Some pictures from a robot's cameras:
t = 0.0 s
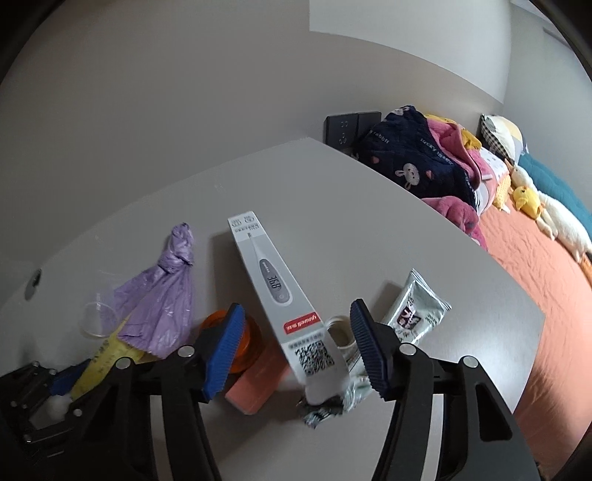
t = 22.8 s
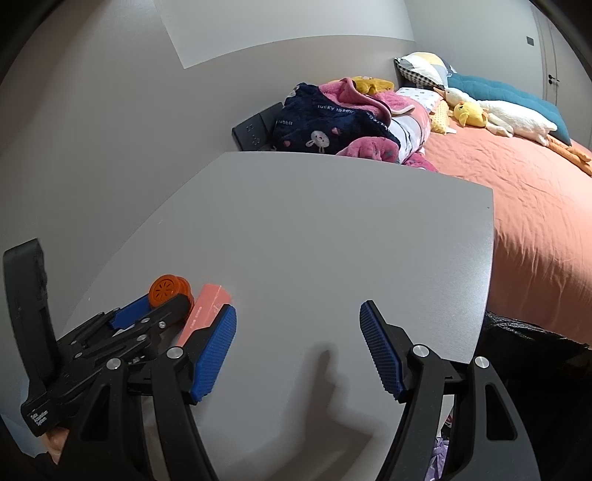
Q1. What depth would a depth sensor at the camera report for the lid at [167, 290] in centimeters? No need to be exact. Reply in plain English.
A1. About 18 cm from the camera.

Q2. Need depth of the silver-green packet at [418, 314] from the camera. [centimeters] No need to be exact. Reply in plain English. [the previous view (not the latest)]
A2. It's roughly 16 cm from the lens.

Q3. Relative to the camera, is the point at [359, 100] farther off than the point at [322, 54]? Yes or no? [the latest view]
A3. no

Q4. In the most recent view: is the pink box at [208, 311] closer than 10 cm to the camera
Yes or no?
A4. no

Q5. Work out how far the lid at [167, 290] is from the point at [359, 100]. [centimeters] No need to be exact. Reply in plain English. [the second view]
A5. Roughly 49 cm in a straight line.

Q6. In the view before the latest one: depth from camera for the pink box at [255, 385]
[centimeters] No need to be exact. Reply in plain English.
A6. The depth is 12 cm.

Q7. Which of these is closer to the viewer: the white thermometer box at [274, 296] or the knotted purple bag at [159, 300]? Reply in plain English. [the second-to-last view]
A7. Going with the white thermometer box.

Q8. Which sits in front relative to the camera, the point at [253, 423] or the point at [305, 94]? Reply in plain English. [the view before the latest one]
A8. Pretty sure it's the point at [253, 423].

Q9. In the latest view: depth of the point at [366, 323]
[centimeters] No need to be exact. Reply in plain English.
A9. Approximately 11 cm.

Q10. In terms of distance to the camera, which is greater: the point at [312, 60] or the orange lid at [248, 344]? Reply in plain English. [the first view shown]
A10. The point at [312, 60], I'd say.

